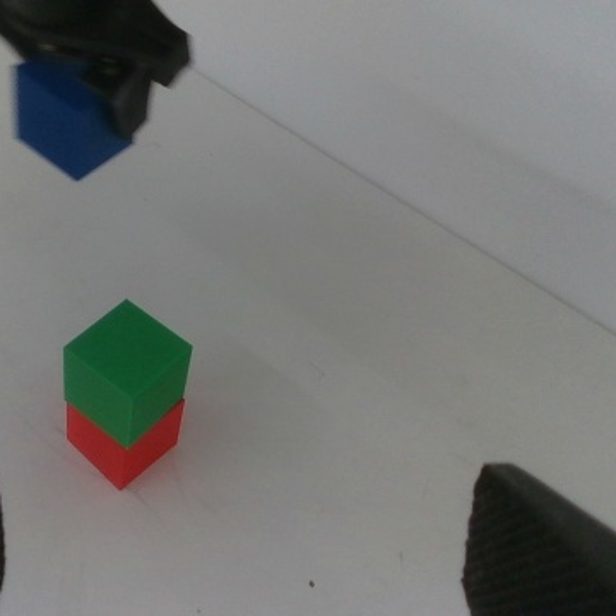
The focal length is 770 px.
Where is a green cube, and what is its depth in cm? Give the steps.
Location: (127, 358)
Edges: (88, 416), (161, 325)
Apparent size = √((161 - 88)² + (416 - 325)²) = 117 px
Actual size ≈ 6.9 cm
Distance = focal length × actual size / apparent size = 770 × 6.9 / 117 = 45.4 cm
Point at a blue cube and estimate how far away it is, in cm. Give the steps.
Location: (64, 120)
Edges: (27, 61), (92, 170)
Apparent size = √((92 - 27)² + (170 - 61)²) = 127 px
Actual size ≈ 6.1 cm
Distance = focal length × actual size / apparent size = 770 × 6.1 / 127 = 37.0 cm
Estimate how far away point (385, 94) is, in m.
0.659
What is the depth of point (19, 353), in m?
0.529
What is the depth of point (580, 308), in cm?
63.8
